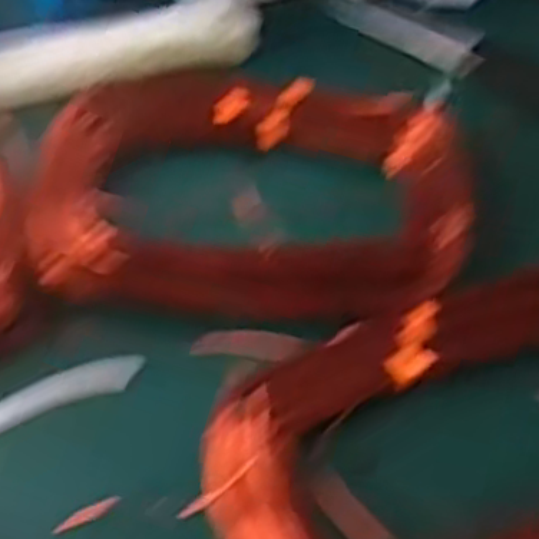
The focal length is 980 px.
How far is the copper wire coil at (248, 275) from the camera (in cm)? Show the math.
Endpoints: (35, 175), (473, 219)
True span ≈ 18.3 cm
Apparent span = √((473 - 35)² + (219 - 175)²) = 440 px
Distance = focal length × true span / apparent span = 980 × 18.3 / 440 = 40.8 cm
